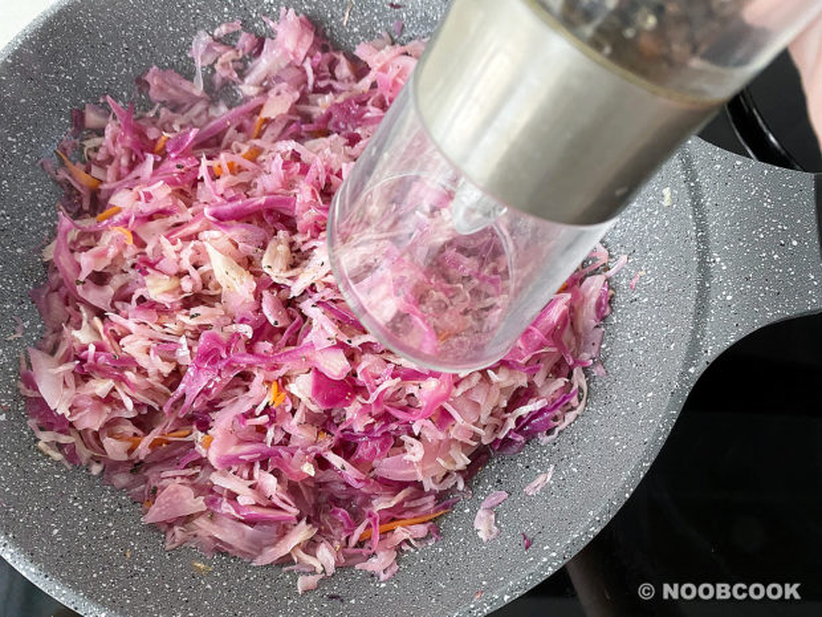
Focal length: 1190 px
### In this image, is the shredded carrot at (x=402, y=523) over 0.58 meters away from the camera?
no

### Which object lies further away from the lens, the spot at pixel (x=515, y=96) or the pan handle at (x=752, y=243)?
the pan handle at (x=752, y=243)

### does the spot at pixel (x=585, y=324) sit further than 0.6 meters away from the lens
no

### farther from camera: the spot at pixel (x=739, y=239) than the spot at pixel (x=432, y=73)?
yes

